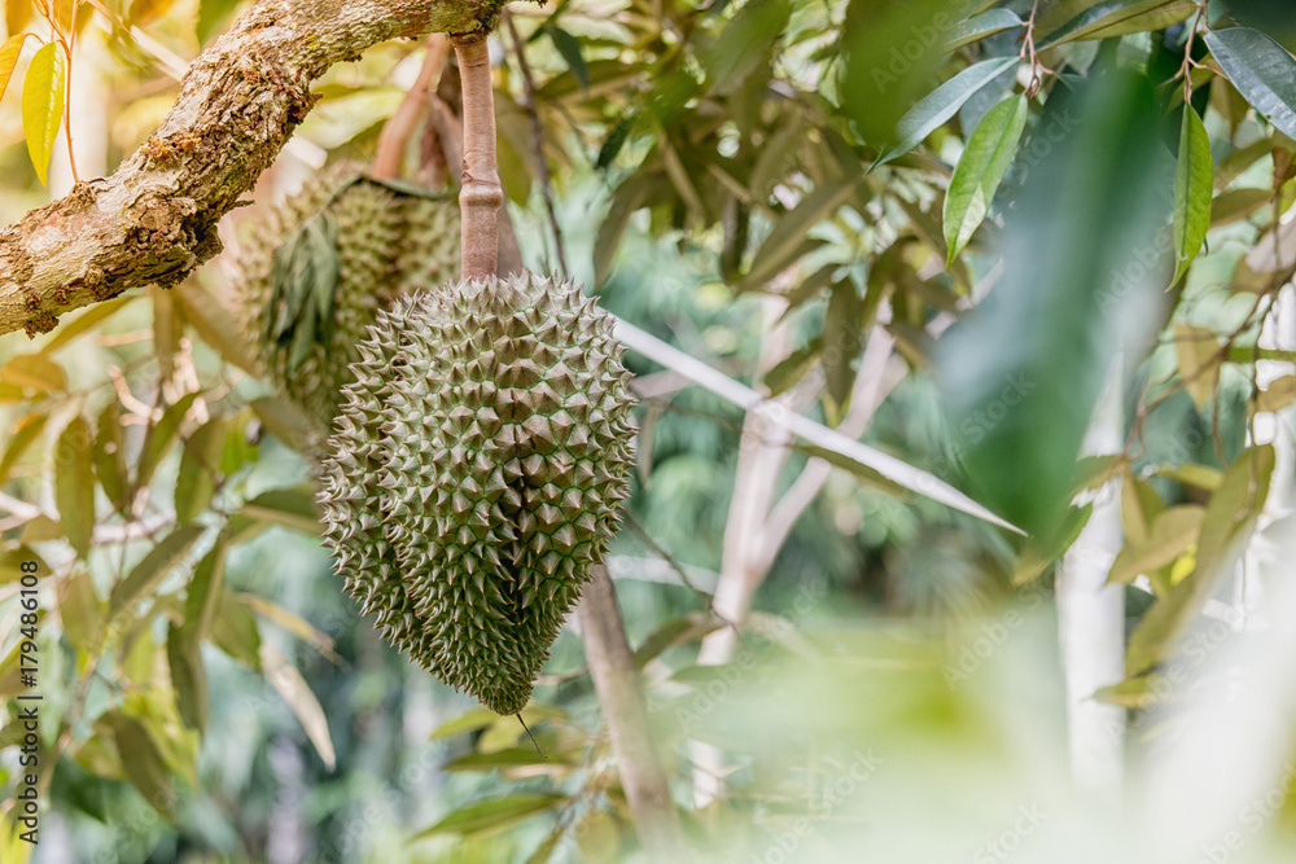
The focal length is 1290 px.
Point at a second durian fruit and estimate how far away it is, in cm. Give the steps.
Location: (480, 474)
Opposite edges: (452, 684), (507, 280)
Apparent size = √((507 − 452)² + (684 − 280)²) = 408 px
Real size ≈ 22.0 cm
Distance from the camera = focal length × real size / apparent size = 1290 × 22.0 / 408 = 69.6 cm
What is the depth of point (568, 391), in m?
0.69
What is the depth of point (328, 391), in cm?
87.4
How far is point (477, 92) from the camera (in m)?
0.68
